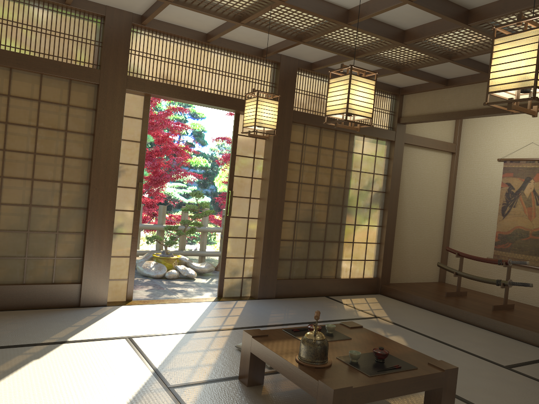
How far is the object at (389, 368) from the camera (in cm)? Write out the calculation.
Edges: (377, 371), (401, 367)
Real span ≈ 14.2 cm
Apparent span = √((401 − 377)² + (371 − 367)²) = 24 px
Focal length ≈ 470 px
Distance = focal length × real span ÷ apparent span = 470 × 14.2 ÷ 24 = 278.1 cm
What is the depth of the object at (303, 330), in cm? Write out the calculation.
Edges: (283, 329), (350, 339)
Real span ≈ 49.1 cm
Apparent span = √((350 − 283)² + (339 − 329)²) = 68 px
Distance = focal length × real span ÷ apparent span = 470 × 49.1 ÷ 68 = 339.4 cm
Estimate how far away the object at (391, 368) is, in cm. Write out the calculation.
Edges: (377, 371), (401, 367)
Real span ≈ 14.2 cm
Apparent span = √((401 − 377)² + (371 − 367)²) = 24 px
Distance = focal length × real span ÷ apparent span = 470 × 14.2 ÷ 24 = 278.1 cm
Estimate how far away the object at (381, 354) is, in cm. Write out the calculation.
Edges: (373, 352), (389, 352)
Real span ≈ 10.0 cm
Apparent span = 389 − 373 = 16 px
Distance = focal length × real span ÷ apparent span = 470 × 10.0 ÷ 16 = 293.8 cm
